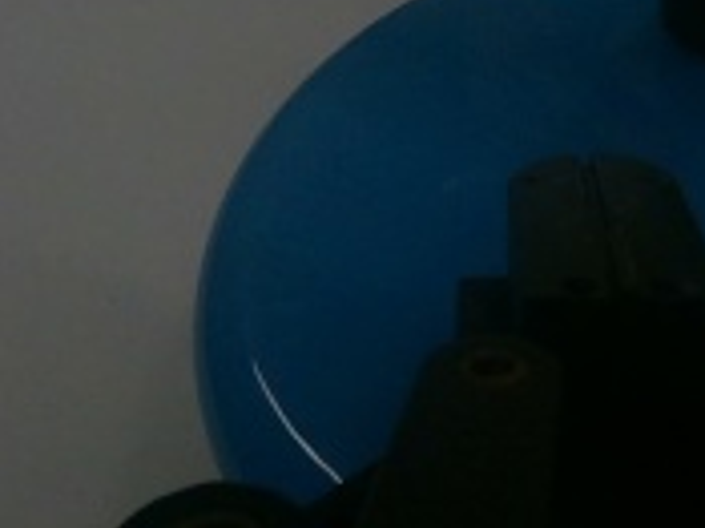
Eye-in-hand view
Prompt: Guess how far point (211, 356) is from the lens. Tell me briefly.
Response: Estimated at 12.7 cm.

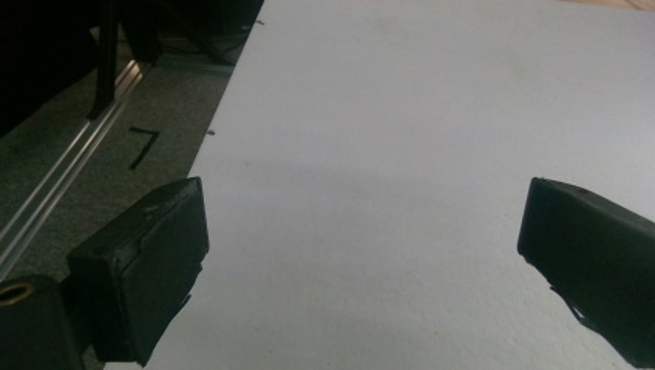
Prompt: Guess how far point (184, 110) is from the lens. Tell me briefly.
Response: Estimated at 109.7 cm.

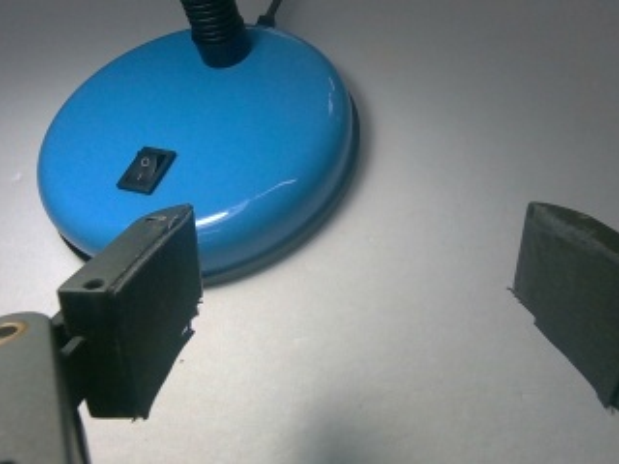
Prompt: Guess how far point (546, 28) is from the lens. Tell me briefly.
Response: Estimated at 21.6 cm.

